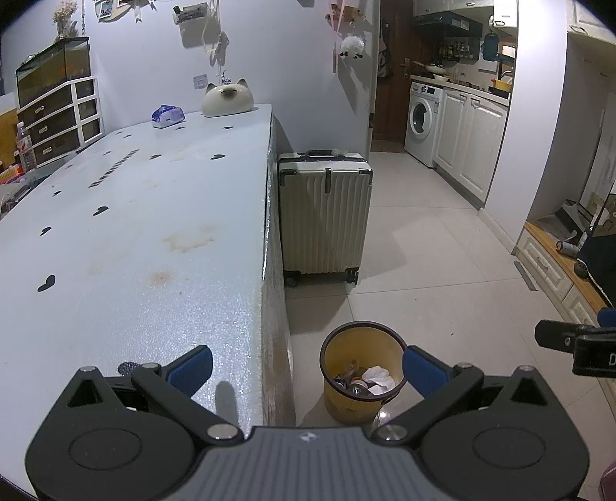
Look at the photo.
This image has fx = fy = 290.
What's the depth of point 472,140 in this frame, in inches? Around 68.7in.
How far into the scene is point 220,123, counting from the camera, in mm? Somewhere near 708mm.
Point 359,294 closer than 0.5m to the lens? nope
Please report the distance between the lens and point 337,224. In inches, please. Approximately 43.8in.
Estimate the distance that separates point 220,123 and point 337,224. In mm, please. That's roughly 592mm.
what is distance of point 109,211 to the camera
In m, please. Its depth is about 0.333m.
